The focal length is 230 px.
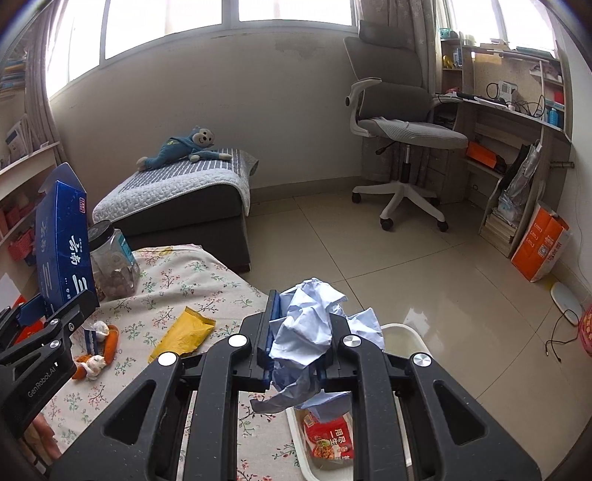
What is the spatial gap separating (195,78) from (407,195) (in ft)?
4.22

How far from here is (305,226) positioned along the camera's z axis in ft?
3.60

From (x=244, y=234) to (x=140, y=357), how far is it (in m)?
0.52

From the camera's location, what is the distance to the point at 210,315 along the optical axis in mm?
367

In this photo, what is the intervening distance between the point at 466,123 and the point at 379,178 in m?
0.72

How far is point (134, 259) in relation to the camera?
439mm

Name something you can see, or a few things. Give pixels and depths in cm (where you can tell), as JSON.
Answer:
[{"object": "white bin", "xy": [403, 329], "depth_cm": 31.8}, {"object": "red food packet", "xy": [329, 436]}, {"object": "yellow wrapper", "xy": [183, 335], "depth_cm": 31.0}, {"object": "desk", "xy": [511, 109]}, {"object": "crumpled light-blue paper wad", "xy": [311, 326], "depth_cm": 8.4}, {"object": "toy monkey", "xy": [192, 147], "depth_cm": 84.4}]

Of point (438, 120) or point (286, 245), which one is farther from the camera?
point (438, 120)

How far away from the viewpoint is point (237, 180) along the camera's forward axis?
652mm

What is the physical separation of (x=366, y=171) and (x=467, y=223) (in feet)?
2.37

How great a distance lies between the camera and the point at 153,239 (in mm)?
660

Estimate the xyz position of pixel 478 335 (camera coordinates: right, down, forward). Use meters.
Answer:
(0.591, 0.305, 0.519)

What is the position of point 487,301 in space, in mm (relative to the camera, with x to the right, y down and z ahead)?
(721, 228, 618)

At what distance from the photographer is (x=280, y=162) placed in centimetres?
127.6

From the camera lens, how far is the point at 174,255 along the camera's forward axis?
0.49 meters

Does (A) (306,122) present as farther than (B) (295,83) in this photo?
Yes

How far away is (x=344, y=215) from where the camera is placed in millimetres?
1176

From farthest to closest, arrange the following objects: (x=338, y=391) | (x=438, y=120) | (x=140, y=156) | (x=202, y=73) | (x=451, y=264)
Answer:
(x=438, y=120) → (x=140, y=156) → (x=202, y=73) → (x=451, y=264) → (x=338, y=391)
